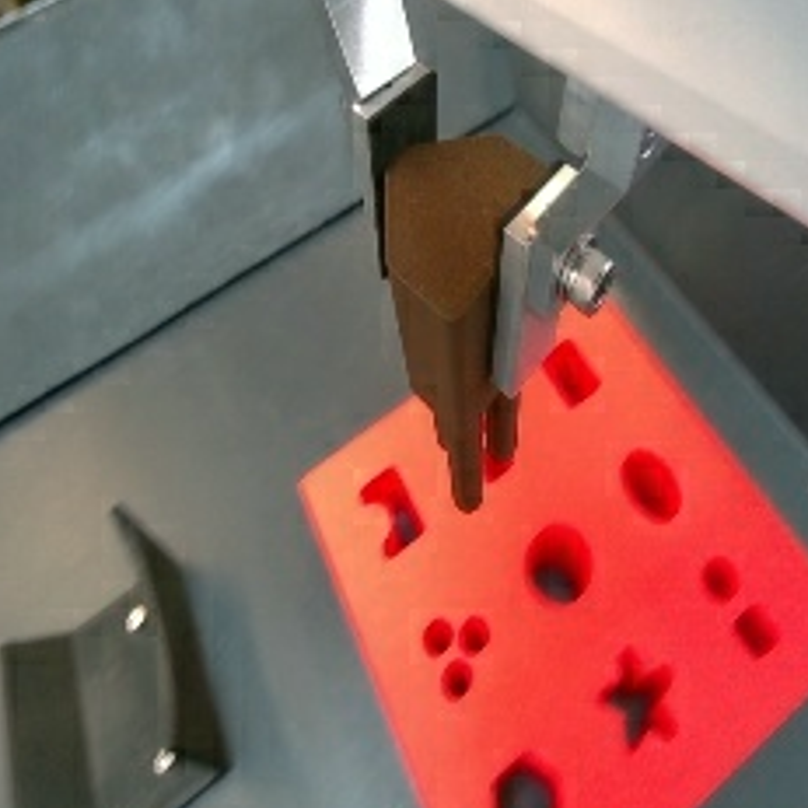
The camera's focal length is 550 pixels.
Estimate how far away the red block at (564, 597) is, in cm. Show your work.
Real size ≈ 22.6 cm
Edge pixels: (394, 728), (735, 467)
Size in the image = sqrt((735 - 394)^2 + (728 - 467)^2) = 429 px
Depth = focal length * real size / size in the image = 550 * 22.6 / 429 = 29.0 cm
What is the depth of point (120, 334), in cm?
47.1
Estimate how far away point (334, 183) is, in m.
0.500
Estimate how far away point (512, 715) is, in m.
0.280
